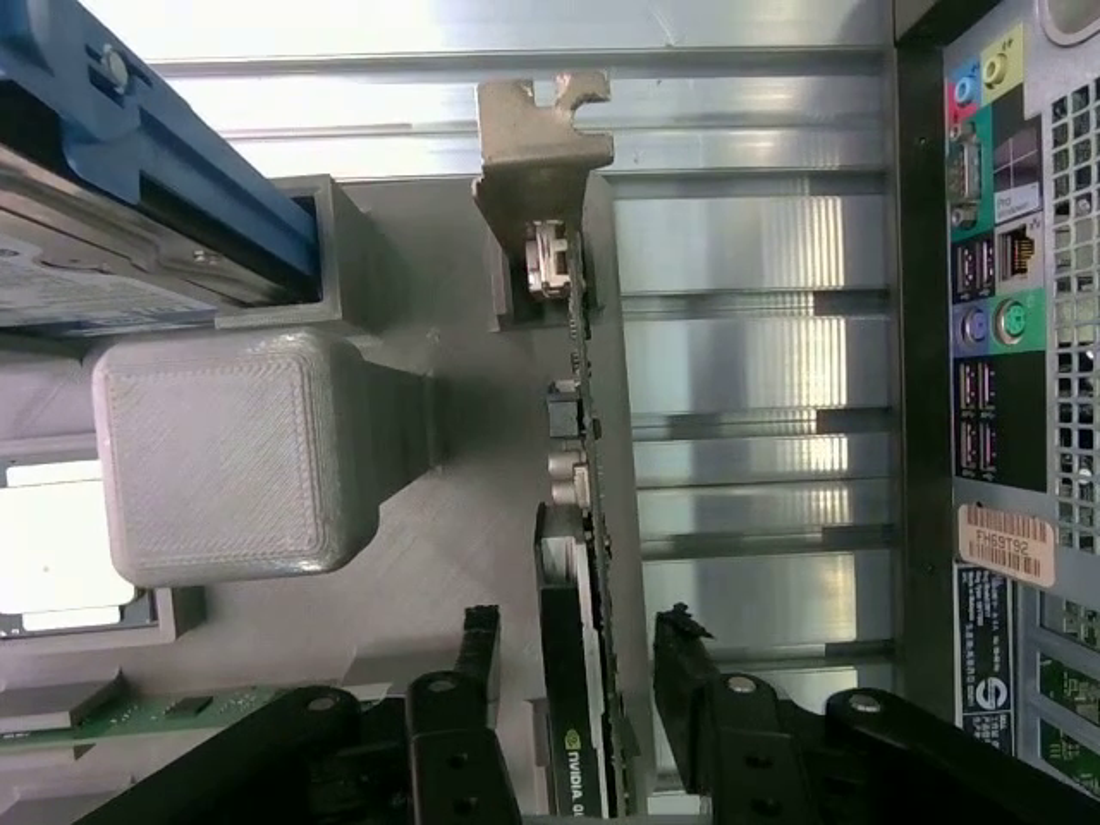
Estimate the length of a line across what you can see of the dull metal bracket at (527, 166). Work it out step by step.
Real span ≈ 1.8 cm
Opposite edges: (483, 166), (605, 166)
Span in pixels = 605 - 483 = 122 px
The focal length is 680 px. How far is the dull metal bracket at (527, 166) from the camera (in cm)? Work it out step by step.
Depth = focal length · real span / span in pixels = 680 · 1.8 / 122 = 10.0 cm
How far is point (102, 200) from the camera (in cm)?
9.3
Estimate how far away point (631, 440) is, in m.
0.22
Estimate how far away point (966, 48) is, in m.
0.19
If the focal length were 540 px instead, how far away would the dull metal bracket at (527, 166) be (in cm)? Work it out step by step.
Depth = focal length · real span / span in pixels = 540 · 1.8 / 122 = 8.0 cm
